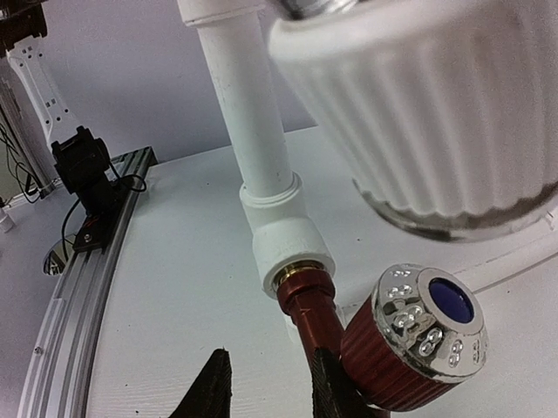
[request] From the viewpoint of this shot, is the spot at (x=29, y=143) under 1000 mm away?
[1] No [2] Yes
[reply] 2
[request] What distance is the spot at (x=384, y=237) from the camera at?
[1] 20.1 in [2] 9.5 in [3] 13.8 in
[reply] 3
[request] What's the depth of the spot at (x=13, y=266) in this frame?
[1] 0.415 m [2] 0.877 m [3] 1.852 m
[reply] 1
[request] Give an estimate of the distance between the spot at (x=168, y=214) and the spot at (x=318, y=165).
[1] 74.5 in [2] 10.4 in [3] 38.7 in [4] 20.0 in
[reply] 2
